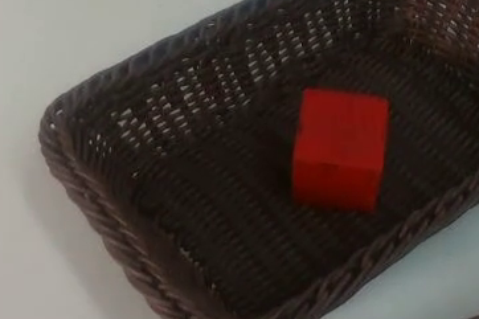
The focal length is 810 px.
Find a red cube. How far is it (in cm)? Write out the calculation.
Pixel: (343, 130)
Edges: (332, 207), (346, 93)
Size in the image = √((346 − 332)² + (207 − 93)²) = 115 px
True size ≈ 6.7 cm
Depth = focal length × true size ÷ size in the image = 810 × 6.7 ÷ 115 = 47.2 cm
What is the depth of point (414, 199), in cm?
49.1
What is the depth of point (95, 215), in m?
0.411
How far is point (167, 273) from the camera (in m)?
0.400
